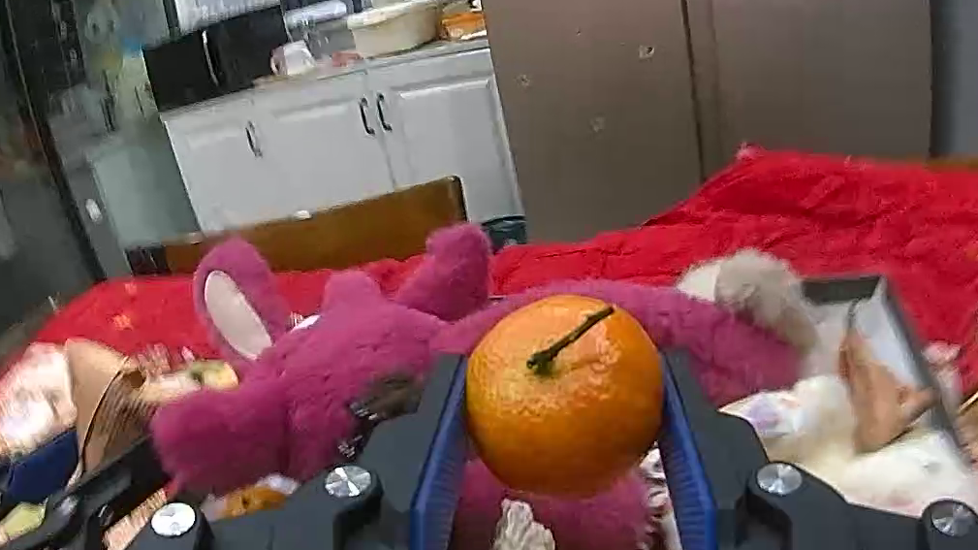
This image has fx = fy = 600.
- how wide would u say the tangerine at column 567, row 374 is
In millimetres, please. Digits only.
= 35
